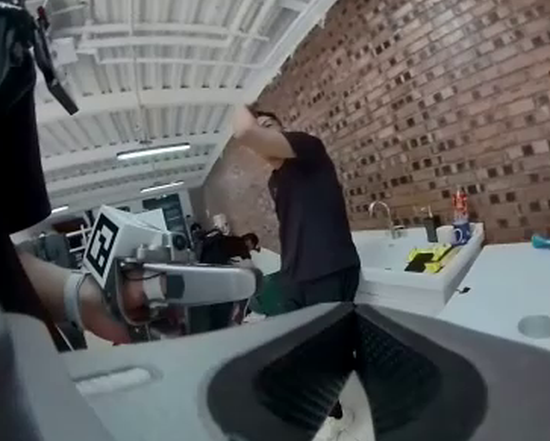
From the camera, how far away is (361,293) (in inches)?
38.41

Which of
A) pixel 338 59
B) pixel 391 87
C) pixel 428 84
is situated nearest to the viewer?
pixel 428 84

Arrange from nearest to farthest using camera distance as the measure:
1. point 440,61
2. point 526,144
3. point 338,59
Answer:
point 526,144, point 440,61, point 338,59

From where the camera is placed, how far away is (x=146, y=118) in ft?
10.945

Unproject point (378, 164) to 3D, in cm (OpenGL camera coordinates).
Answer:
(61.2, 33.7, -125.7)

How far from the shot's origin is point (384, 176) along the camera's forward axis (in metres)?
1.238

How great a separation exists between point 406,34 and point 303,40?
102.9cm

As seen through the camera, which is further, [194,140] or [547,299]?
[194,140]

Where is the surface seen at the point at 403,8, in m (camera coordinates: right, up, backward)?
(0.596, 1.137, -0.769)

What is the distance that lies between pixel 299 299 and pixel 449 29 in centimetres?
139.4

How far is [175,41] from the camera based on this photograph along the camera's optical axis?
1648 mm

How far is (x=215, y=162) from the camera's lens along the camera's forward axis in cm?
505.9

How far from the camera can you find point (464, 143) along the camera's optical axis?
749mm

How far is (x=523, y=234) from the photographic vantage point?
60.6 centimetres

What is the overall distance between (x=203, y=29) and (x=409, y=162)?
202.1 centimetres

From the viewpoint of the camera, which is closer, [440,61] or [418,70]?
[440,61]

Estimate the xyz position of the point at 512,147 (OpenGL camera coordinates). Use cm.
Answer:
(93.6, 27.4, -55.8)

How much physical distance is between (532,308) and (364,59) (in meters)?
1.473

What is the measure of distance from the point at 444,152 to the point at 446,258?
54.4 centimetres

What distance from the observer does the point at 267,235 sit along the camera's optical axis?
325.9 cm

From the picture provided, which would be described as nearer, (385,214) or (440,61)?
(440,61)

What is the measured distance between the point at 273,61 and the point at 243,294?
2.375m

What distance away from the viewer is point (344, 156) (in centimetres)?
150.1
